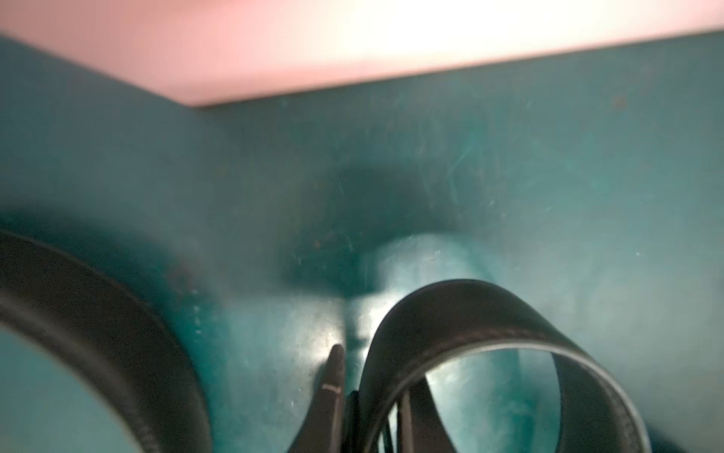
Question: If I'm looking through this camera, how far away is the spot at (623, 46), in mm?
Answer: That's 101 mm.

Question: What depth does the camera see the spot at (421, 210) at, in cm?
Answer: Its depth is about 10.9 cm.

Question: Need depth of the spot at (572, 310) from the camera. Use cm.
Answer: I'd say 12.2 cm.

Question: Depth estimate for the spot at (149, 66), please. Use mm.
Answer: Its depth is about 91 mm.

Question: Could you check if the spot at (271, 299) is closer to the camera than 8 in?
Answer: yep

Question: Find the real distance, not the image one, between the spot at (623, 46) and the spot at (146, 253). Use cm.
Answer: Roughly 20.9 cm in a straight line.

